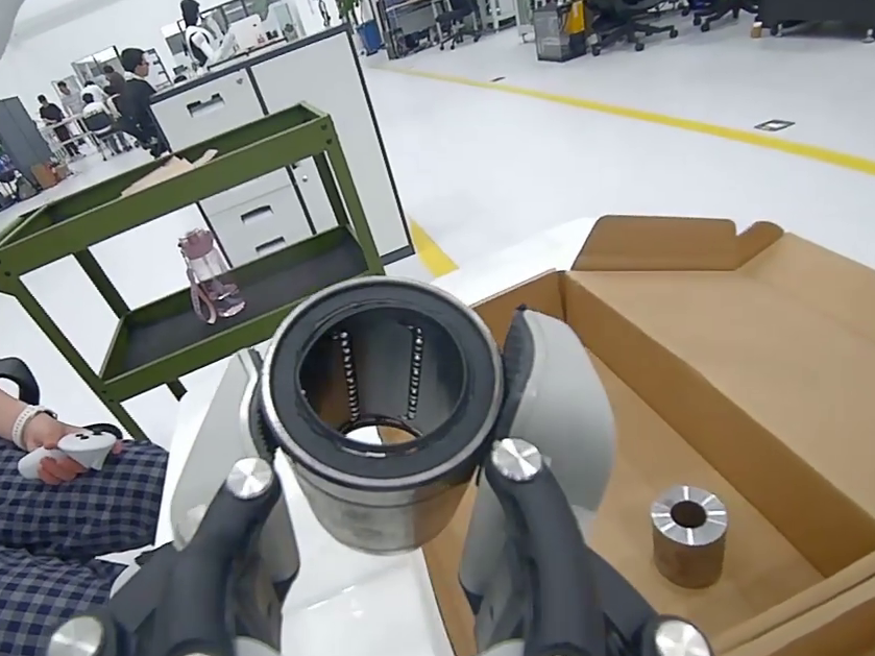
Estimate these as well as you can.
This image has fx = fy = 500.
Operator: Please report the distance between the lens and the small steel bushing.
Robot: approximately 10.3 inches
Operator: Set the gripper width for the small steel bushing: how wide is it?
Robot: approximately 1.5 inches
